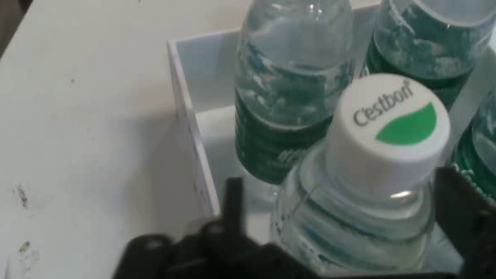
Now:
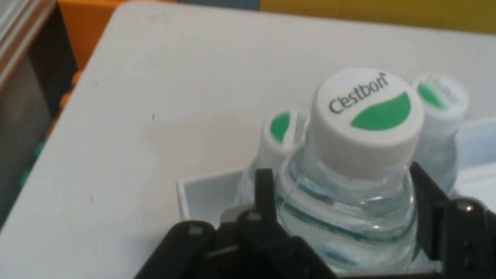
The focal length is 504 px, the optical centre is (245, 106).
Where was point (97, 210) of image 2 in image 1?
[79, 91]
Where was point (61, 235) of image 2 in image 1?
[39, 116]
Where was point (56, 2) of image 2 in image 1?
out of view
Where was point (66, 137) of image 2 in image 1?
[41, 19]
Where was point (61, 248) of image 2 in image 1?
[40, 129]
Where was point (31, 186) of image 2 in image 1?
[3, 68]
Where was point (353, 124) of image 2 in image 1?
moved
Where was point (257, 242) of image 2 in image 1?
on the gripper
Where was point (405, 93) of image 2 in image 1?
moved
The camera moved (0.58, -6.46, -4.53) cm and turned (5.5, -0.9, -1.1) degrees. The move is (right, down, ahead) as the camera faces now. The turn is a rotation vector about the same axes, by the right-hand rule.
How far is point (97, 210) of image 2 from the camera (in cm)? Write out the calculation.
Same point in image 1: (79, 91)
Lens distortion: small
Corrected for the turn = (79, 91) rotated by (-5.5, 0.9, 1.1) degrees = (87, 136)
Shift in y = 136 - 210 = -74 px
Pixels from centre = 136 - 106 = 30 px
Depth = (focal length * move down - pixels from centre * move ahead) / shift = (504 * (-6.46) - 30 * (-4.53)) / (-74) = (-3255.84 - (-135.9)) / (-74) = -3119.94 / (-74) = 42.2 cm
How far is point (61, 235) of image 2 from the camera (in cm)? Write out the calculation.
Same point in image 1: (39, 116)
Lens distortion: small
Corrected for the turn = (39, 116) rotated by (-5.5, 0.9, 1.1) degrees = (46, 161)
Shift in y = 161 - 235 = -74 px
Pixels from centre = 161 - 106 = 55 px
Depth = (focal length * move down - pixels from centre * move ahead) / shift = (504 * (-6.46) - 55 * (-4.53)) / (-74) = (-3255.84 - (-249.15)) / (-74) = -3006.69 / (-74) = 40.6 cm
